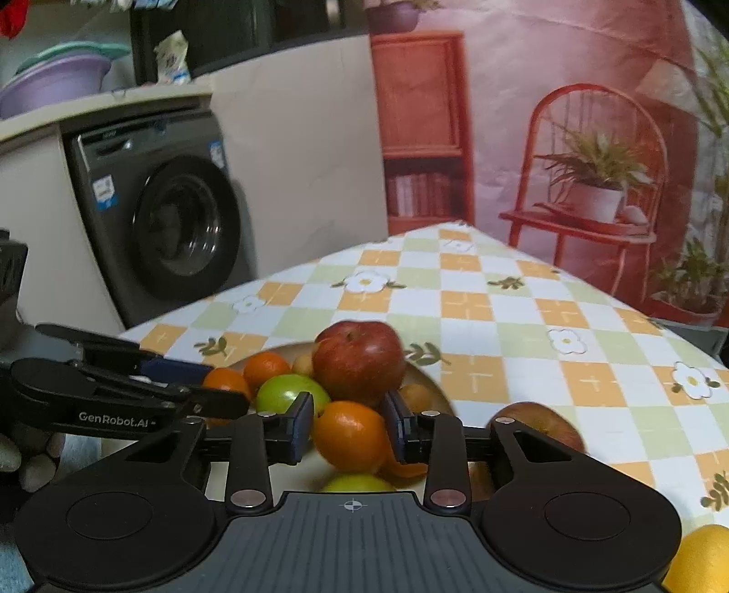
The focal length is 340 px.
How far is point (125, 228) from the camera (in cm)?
74.6
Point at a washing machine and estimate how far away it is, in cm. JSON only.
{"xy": [188, 209], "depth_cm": 104.5}
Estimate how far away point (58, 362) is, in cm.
13.3
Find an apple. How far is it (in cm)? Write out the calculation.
Position in the image: (358, 361)
Edges: (313, 352), (405, 370)
Span in the image = √((405 - 313)² + (370 - 352)²) = 94 px
Real span ≈ 5.9 cm
Distance = focal length · real span / span in the image = 340 · 5.9 / 94 = 21.3 cm
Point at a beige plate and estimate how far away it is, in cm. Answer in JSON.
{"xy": [307, 476], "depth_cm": 19.3}
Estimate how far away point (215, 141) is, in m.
1.037
